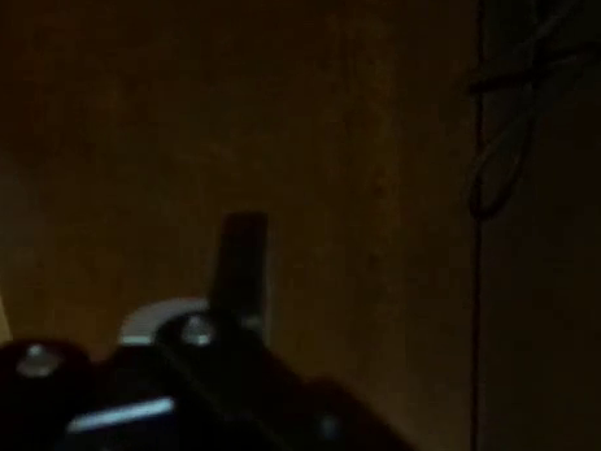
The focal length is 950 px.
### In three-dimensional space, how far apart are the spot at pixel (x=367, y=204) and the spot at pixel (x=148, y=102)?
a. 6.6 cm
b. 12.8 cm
b.

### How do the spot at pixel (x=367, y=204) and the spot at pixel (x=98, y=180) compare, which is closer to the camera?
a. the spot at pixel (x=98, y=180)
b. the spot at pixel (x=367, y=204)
b.

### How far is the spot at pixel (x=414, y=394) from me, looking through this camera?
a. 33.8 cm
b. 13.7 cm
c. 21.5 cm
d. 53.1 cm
d.

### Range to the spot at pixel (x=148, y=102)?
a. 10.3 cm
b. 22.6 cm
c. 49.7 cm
c.

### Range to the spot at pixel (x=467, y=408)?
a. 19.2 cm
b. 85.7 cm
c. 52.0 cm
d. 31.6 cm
c.

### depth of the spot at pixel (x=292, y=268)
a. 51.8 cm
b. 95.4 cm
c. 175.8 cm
a.

